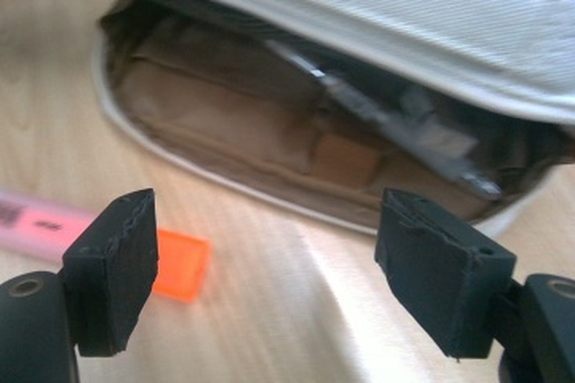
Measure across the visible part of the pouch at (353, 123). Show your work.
Actual size ≈ 21.0 cm
Edges: (102, 27), (531, 192)
Size in the image = √((531 - 102)² + (192 - 27)²) = 460 px
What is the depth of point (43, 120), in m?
0.19
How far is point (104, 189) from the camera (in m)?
0.17
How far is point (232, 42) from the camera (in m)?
0.19
